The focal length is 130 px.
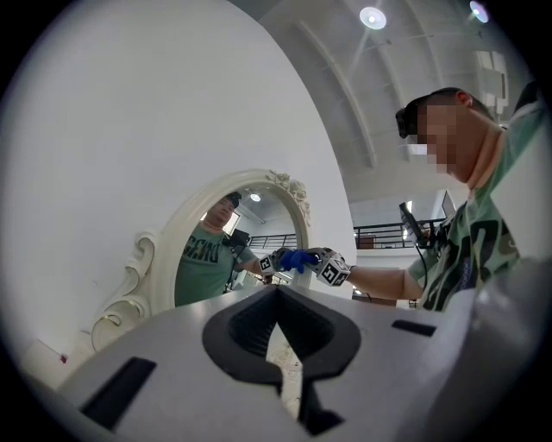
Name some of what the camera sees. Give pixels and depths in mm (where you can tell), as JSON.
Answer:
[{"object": "cloth", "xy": [297, 259], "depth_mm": 501}, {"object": "mirror", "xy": [229, 250]}]

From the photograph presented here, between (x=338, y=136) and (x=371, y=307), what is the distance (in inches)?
206.31

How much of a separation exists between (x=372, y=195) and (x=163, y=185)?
6196mm

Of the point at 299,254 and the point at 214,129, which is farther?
the point at 299,254

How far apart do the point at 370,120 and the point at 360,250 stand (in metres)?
4.234

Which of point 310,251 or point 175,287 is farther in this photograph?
point 310,251

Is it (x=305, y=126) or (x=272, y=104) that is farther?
(x=305, y=126)

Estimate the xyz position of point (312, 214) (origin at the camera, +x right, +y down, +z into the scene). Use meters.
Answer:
(0.194, -0.032, 0.682)

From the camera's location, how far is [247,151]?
1.306 feet

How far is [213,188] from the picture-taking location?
28.2 centimetres

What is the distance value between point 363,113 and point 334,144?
1479 millimetres

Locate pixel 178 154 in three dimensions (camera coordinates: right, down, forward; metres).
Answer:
(-0.231, -0.158, 0.246)

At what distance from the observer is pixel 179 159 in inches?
9.79

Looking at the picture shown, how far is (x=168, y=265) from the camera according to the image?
0.197 m

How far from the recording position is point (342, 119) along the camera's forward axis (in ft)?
11.130

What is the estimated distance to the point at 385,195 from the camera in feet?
14.224

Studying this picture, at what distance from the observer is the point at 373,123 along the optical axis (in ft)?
10.290

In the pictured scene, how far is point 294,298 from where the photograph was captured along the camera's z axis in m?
0.084
